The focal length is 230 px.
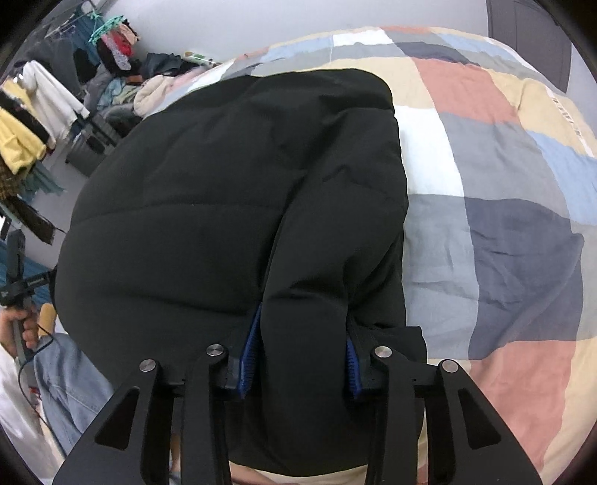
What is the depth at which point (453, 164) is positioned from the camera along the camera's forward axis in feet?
0.634

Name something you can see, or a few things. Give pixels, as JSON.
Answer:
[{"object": "clothes rack", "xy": [34, 112]}]

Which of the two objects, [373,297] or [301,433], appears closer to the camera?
[301,433]

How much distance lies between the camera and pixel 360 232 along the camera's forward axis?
107mm

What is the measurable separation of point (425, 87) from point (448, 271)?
0.316m

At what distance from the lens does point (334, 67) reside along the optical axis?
37.8 centimetres

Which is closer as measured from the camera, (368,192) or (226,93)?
(368,192)

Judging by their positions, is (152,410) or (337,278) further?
(337,278)

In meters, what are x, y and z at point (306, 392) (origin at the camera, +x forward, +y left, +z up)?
(0.074, -0.004, -0.053)

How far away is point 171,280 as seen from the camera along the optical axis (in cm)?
12.0

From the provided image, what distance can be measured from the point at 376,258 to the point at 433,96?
327 mm

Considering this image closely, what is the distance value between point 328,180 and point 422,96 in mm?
297

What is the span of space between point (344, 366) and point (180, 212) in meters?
0.125

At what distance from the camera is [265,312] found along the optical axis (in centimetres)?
9.3

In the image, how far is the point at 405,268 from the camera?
0.560ft

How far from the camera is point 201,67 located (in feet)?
4.225

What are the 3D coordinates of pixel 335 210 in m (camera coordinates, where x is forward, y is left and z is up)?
(0.111, -0.019, 0.019)

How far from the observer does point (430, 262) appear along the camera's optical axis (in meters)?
0.165
